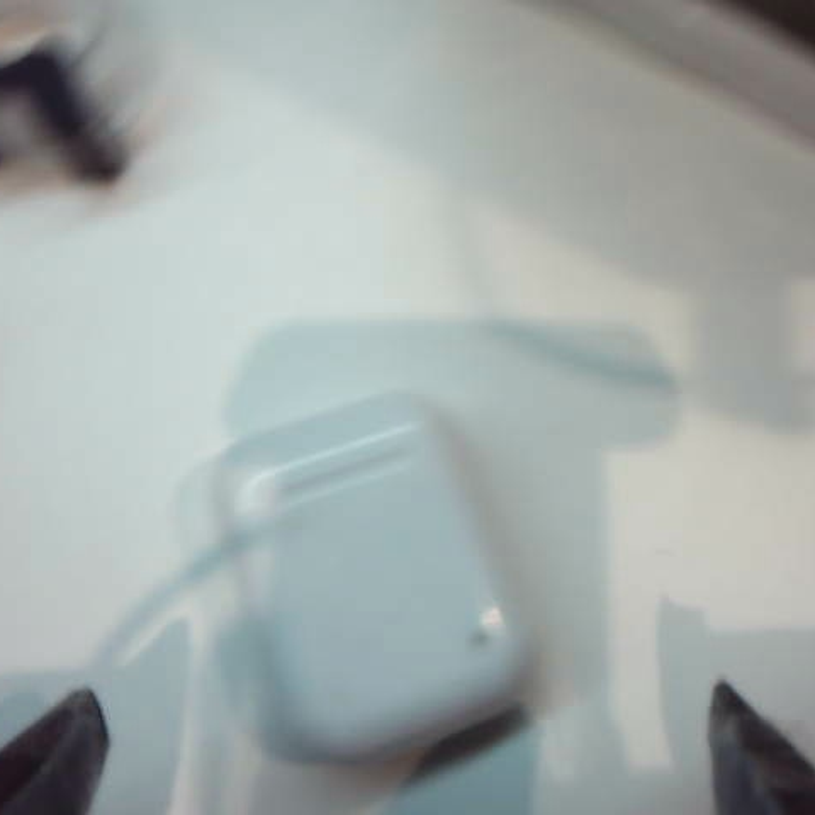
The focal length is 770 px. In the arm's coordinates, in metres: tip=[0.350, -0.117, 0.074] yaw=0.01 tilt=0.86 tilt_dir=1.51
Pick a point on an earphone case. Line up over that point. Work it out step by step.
Earphone case: pixel (370, 586)
Spot straight below the gripper: (404, 711)
Offset right in the picture ≈ -0.007 m
Offset up in the picture ≈ 0.019 m
Picture right, in the arm's axes = (cos(yaw), sin(yaw)) = (cos(0.01), sin(0.01)) = (1.000, 0.010)
Picture up, in the arm's axes = (-sin(yaw), cos(yaw)) = (-0.010, 1.000)
Move = offset right × picture right + offset up × picture up = -0.007 × (1.000, 0.010) + 0.019 × (-0.010, 1.000) = (-0.007, 0.019) m
New position = tip + move = (0.350, -0.117) + (-0.007, 0.019) = (0.343, -0.098) m
Distance to move = √((-0.007)² + 0.019²) = 0.02025 m
Lined up before moving (within 0.02 m)? 0.02025 ≥ 0.02, so no
